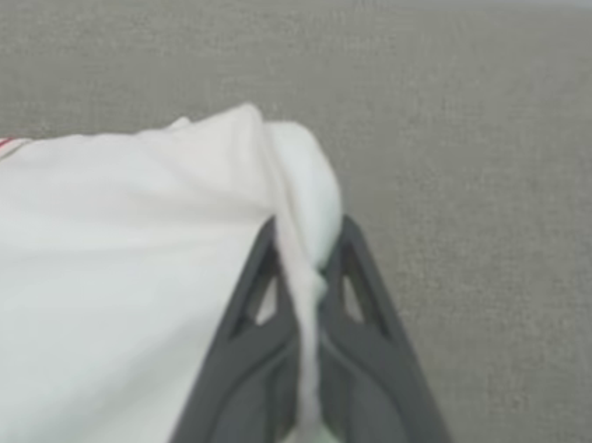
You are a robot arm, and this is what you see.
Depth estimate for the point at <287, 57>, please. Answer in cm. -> 37.1 centimetres
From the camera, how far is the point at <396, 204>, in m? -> 0.317 metres
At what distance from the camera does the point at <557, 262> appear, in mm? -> 307 millimetres
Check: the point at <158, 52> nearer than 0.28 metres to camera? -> no
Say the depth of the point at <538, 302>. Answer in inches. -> 11.6 inches
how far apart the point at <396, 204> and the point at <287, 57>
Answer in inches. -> 4.4 inches
